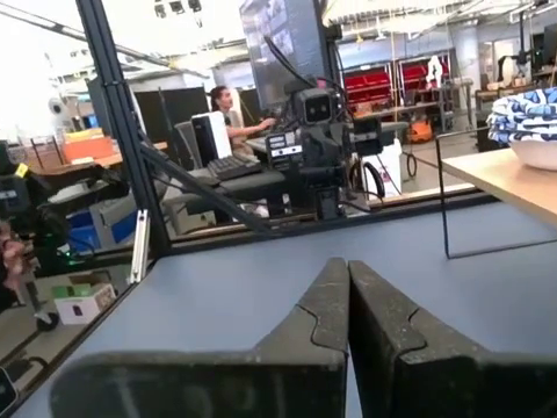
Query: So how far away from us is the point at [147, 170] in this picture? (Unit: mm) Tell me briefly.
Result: It's about 798 mm away.
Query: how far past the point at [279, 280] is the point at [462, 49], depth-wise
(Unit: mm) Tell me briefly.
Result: The point at [462, 49] is farther by 3600 mm.
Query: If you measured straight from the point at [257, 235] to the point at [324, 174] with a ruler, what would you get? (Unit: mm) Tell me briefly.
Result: I'd say 201 mm.
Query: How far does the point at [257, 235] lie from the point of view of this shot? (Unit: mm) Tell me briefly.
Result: About 824 mm from the camera.
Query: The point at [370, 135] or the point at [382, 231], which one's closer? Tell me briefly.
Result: Going with the point at [370, 135].
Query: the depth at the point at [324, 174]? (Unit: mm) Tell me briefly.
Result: About 751 mm from the camera.
